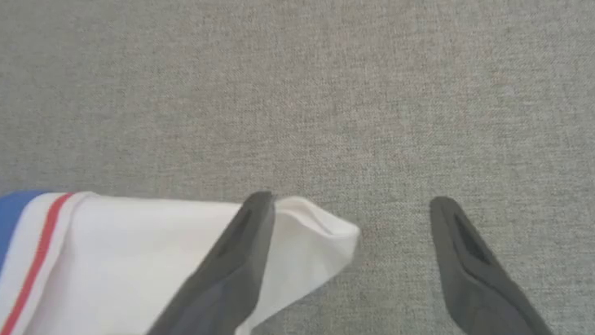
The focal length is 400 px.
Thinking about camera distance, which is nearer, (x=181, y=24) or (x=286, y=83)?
(x=286, y=83)

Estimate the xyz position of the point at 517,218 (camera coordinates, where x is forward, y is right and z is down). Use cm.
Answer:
(13.6, 7.9, 1.8)

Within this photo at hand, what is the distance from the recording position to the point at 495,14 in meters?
0.163

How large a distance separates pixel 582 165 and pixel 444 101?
0.055m

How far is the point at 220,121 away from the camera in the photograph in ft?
0.591

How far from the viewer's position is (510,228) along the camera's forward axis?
0.136 m

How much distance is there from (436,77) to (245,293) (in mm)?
119

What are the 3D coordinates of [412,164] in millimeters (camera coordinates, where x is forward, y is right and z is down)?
(152, 45, -1)

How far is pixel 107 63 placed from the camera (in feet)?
0.684

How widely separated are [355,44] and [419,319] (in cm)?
11.5

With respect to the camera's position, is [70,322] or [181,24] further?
[181,24]

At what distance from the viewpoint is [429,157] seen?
151mm

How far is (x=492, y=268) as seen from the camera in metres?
0.079

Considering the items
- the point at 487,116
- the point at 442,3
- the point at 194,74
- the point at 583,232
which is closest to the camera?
the point at 583,232

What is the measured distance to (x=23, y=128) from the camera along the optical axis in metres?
0.209

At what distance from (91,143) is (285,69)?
0.315ft

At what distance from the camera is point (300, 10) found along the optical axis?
189 mm

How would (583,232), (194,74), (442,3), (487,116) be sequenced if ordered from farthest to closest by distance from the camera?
(194,74) > (442,3) > (487,116) > (583,232)

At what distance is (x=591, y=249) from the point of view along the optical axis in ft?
0.419

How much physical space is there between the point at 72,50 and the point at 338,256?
0.583ft

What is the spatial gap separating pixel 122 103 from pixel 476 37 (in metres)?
0.162

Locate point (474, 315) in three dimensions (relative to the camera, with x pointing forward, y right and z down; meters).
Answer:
(0.078, 0.036, 0.030)
